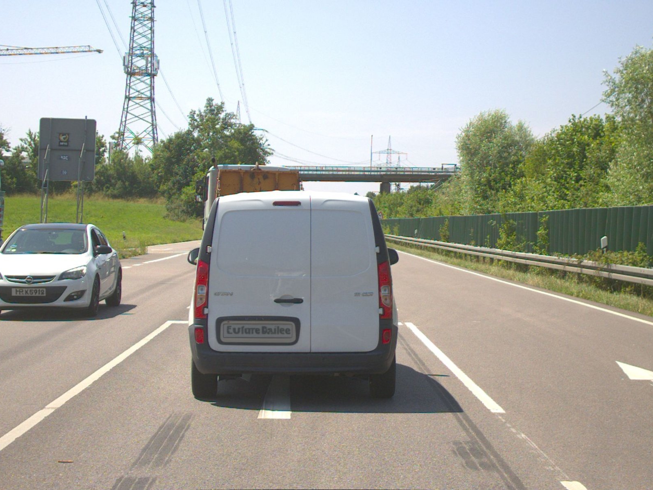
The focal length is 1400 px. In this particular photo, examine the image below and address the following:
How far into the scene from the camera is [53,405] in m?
11.5

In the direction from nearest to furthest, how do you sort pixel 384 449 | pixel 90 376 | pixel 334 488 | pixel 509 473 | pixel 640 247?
pixel 334 488
pixel 509 473
pixel 384 449
pixel 90 376
pixel 640 247

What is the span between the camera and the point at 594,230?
1336 inches

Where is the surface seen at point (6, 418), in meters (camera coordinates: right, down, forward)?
(-2.46, 1.33, 10.73)

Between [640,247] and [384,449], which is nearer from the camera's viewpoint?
[384,449]

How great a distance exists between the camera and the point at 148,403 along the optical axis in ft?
38.2

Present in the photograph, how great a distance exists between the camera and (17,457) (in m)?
8.96

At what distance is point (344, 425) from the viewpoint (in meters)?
10.4

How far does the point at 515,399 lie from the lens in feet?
40.0

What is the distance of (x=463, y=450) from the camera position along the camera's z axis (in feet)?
31.0

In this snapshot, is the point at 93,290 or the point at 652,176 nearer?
the point at 93,290

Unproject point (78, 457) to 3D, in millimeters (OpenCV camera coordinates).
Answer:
(-1620, 1374, 9102)

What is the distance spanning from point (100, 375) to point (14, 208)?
2671 centimetres

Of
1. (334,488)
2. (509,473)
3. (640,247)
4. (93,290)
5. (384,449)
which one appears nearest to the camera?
(334,488)

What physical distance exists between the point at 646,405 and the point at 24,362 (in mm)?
6769

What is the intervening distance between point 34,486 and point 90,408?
3.38 metres

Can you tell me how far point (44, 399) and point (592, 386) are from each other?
5.12 m

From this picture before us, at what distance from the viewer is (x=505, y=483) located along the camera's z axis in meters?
8.29

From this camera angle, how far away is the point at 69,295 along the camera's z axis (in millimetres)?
22454

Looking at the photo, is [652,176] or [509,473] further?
[652,176]

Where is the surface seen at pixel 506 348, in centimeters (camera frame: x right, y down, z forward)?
(220, 125, 1715)

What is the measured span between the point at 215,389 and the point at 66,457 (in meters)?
2.73

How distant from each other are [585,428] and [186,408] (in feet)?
10.6
